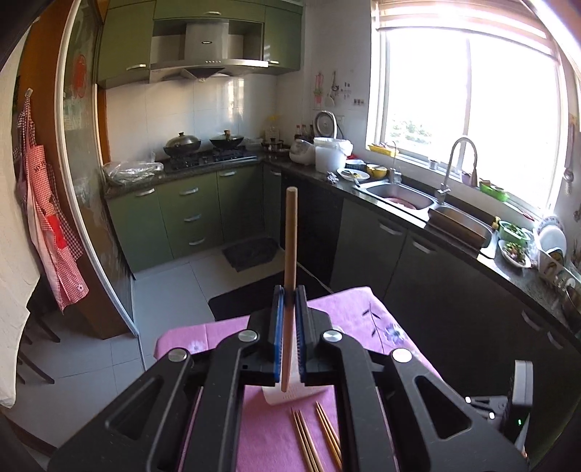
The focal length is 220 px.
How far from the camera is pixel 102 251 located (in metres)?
0.968

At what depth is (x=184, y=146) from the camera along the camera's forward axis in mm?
1478

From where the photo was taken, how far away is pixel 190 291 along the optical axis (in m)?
1.536

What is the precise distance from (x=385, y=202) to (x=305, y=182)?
0.549 metres

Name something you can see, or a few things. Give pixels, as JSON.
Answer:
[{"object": "light wooden chopstick", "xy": [289, 254]}]

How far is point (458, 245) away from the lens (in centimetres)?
68.7

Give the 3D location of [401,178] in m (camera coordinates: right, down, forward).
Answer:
(0.762, -0.400, 1.328)

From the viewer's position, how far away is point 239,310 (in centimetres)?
141.4

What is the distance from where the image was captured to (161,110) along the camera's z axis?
1.494m

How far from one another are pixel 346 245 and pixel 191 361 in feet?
4.027

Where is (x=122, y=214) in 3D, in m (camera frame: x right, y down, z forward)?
(-1.189, -0.172, 1.277)

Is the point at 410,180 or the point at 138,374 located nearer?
the point at 138,374

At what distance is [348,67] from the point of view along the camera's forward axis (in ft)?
4.394

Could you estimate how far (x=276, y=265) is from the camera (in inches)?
72.33

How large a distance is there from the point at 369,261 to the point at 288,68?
5.838ft

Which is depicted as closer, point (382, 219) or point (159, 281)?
point (382, 219)

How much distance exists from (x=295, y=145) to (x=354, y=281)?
40.85 inches

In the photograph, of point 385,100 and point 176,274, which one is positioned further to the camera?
point 176,274
